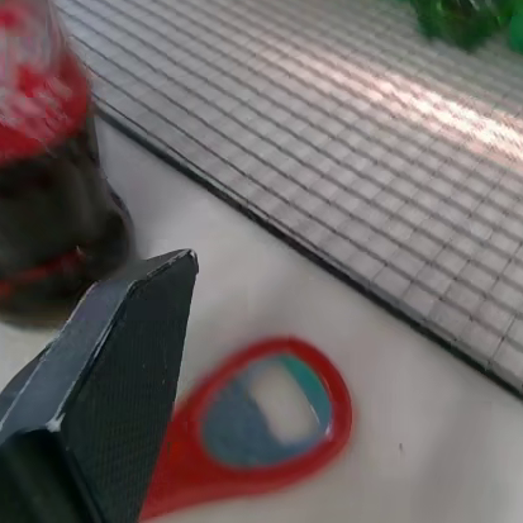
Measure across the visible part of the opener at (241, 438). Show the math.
True span ≈ 4.1 cm
Edge pixels: (224, 361), (254, 492)
Span in pixels = sqrt((254 - 224)^2 + (492 - 361)^2) = 134 px
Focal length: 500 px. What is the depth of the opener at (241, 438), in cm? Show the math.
Depth = focal length * true span / span in pixels = 500 * 4.1 / 134 = 15.3 cm
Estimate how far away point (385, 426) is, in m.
0.161
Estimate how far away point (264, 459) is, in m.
0.149
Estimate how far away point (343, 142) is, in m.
0.256
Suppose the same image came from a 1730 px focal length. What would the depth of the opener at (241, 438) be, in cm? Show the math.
Depth = focal length * true span / span in pixels = 1730 * 4.1 / 134 = 52.9 cm
